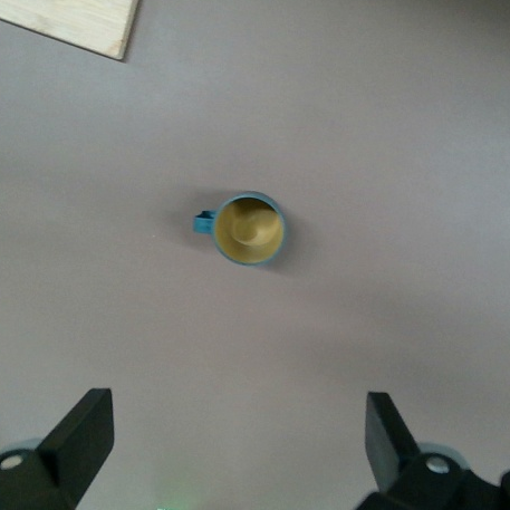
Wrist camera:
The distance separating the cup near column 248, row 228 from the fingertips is 42cm.
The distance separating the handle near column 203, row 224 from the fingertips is 35cm.
